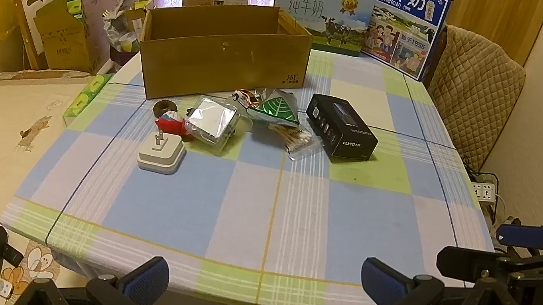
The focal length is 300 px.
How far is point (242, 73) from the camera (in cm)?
54.7
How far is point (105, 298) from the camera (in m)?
0.076
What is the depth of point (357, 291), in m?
0.326
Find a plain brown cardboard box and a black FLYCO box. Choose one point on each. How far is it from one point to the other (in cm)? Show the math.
Plain brown cardboard box: at (223, 47), depth ≈ 49.1 cm
Black FLYCO box: at (334, 120), depth ≈ 45.6 cm
Gap in the image plane ≈ 23.5 cm
Depth gap = 49.1 − 45.6 = 3.5 cm
Total distance = √(gap in the image plane² + depth gap²) = √(23.5² + 3.5²) = 23.8 cm
